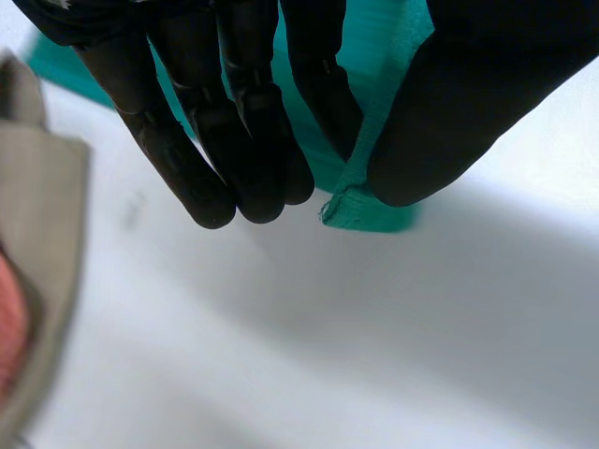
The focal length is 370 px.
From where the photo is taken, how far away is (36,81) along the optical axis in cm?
29.6

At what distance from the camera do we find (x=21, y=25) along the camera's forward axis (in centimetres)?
31.0

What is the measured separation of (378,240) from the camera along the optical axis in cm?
19.4

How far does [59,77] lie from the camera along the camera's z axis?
0.286m

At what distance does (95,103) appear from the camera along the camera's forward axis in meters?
0.256

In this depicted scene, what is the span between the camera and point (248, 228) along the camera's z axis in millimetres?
211
